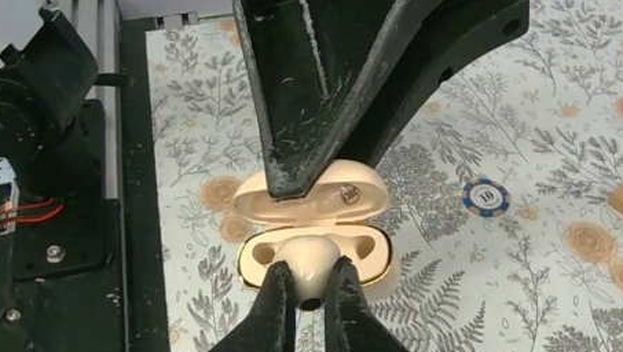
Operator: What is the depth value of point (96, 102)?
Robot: 58 cm.
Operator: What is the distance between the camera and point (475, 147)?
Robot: 54 cm.
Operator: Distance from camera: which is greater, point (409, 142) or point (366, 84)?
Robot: Point (409, 142).
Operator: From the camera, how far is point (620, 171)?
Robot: 52 cm.
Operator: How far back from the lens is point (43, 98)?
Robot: 41 cm.
